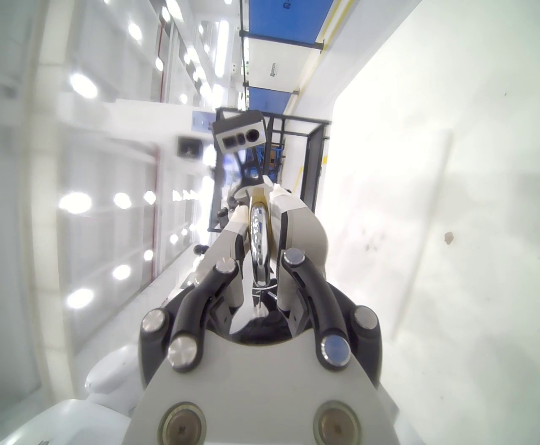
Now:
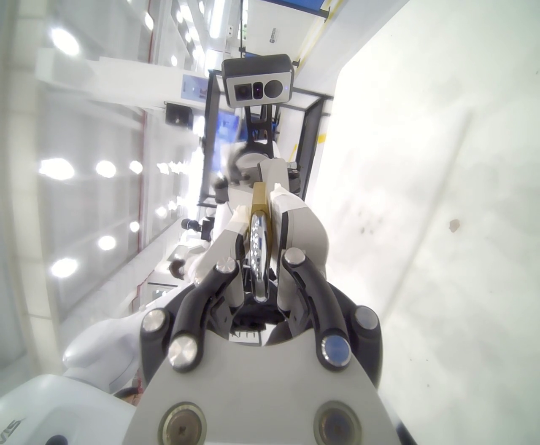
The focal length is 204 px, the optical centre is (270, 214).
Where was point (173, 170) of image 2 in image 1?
[185, 197]
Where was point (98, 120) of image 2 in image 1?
[115, 156]
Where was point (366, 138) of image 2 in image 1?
[363, 161]
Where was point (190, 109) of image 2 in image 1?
[200, 141]
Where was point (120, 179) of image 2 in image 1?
[134, 210]
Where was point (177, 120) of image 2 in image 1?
[188, 152]
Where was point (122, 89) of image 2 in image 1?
[136, 126]
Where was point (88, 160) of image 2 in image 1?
[105, 193]
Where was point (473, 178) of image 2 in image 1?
[459, 193]
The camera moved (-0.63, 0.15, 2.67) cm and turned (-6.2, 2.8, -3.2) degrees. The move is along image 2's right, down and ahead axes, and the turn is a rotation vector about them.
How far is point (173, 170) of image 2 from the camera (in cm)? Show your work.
Match in image 1: (185, 197)
Lens distortion: small
With the camera's turn undone = (185, 197) rotated by (6.2, -2.8, 3.2) degrees = (173, 169)
Parallax in y = 169 - 170 = -1 px, too small to triangulate
Estimated depth ≈ 571.5 cm
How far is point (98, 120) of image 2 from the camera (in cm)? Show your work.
Match in image 1: (115, 156)
Lens distortion: too large to triangulate
Estimated depth ≈ 345.2 cm
